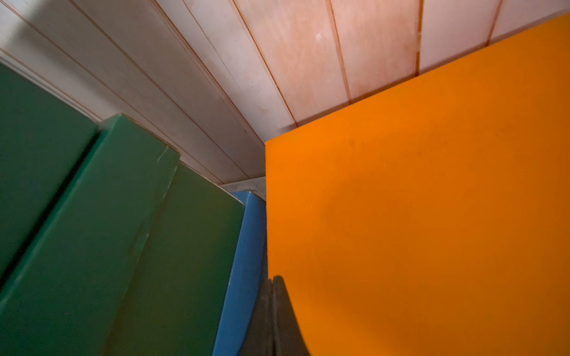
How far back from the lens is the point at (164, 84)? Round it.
That's 26cm.
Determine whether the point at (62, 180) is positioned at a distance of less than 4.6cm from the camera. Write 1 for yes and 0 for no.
0
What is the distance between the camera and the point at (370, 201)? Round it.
About 14cm.
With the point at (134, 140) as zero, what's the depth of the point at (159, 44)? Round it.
by 10cm
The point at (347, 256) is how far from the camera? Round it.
13cm or so.
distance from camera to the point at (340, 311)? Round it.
Looks like 12cm.
